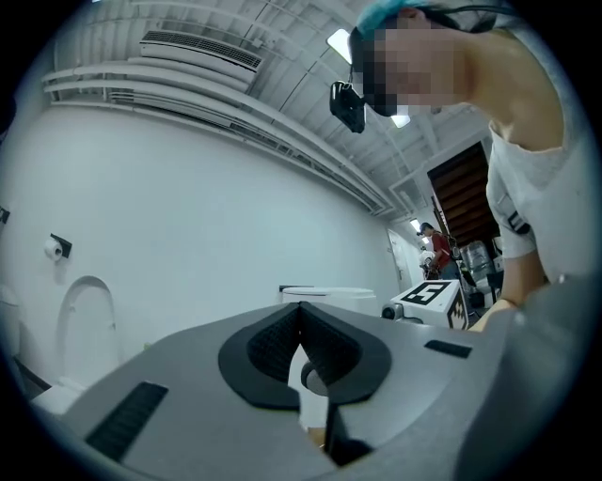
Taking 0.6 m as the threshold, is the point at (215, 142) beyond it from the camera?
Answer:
yes
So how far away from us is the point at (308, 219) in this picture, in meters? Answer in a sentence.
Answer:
The z-distance from the camera to the point at (308, 219) is 1.47 m.
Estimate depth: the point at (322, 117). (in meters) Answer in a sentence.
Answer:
The range from the camera to the point at (322, 117) is 1.33 m.
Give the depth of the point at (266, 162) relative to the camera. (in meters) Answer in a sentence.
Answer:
The camera sees the point at (266, 162) at a depth of 1.42 m.
